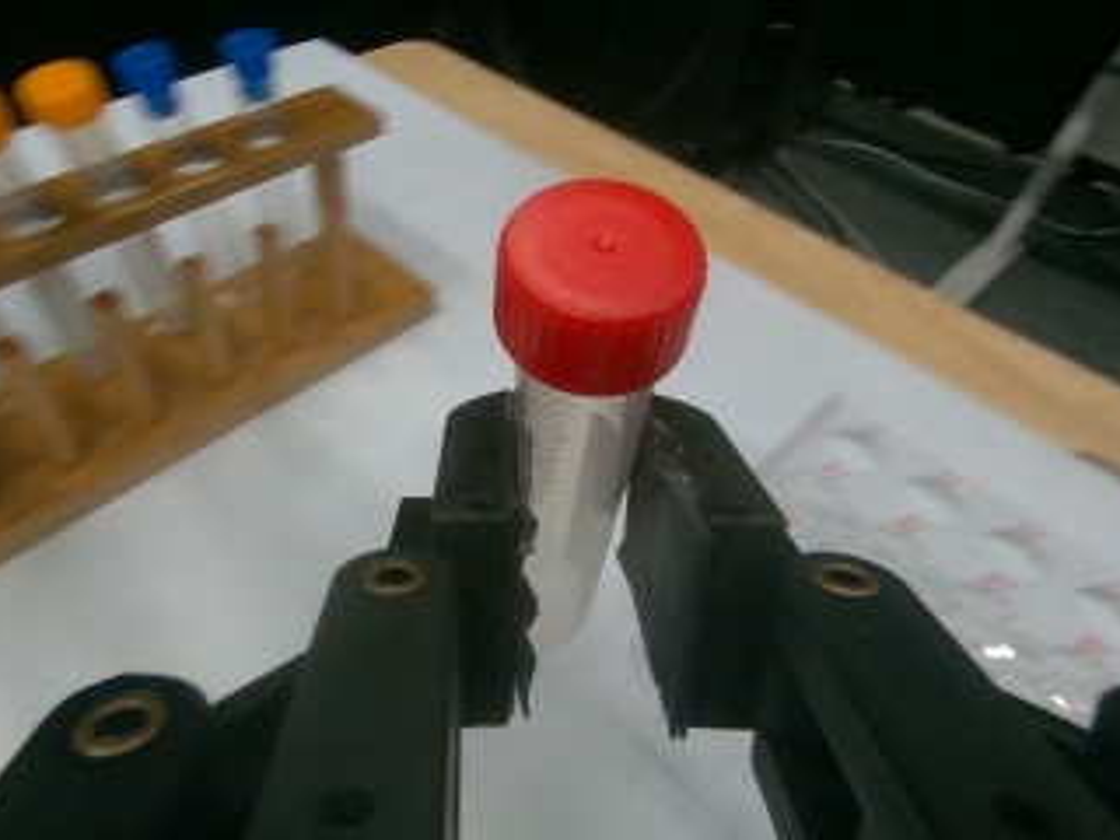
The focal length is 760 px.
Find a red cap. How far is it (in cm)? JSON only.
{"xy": [600, 267], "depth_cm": 5.9}
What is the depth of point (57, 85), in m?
0.223
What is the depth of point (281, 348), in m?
0.308
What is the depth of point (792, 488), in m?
0.210
